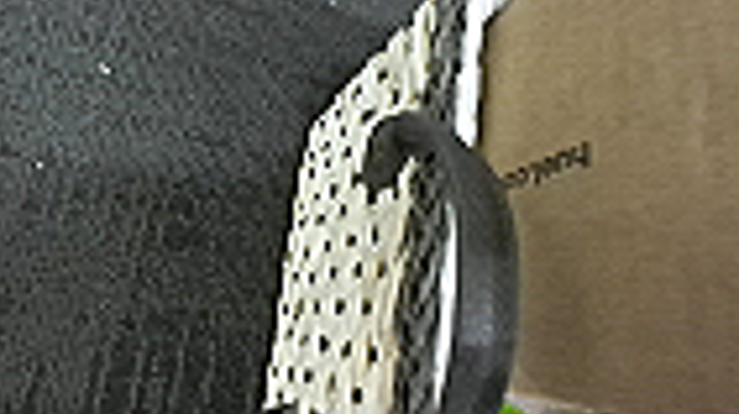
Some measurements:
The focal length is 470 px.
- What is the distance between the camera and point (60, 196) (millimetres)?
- Maybe 259 mm.
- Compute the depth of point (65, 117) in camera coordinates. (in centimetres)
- Approximately 27 cm.
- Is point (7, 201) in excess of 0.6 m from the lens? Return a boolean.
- False
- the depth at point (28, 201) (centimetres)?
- 25 cm, roughly.
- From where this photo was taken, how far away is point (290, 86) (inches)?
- 13 in or so.
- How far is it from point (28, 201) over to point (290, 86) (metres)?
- It's about 0.18 m.
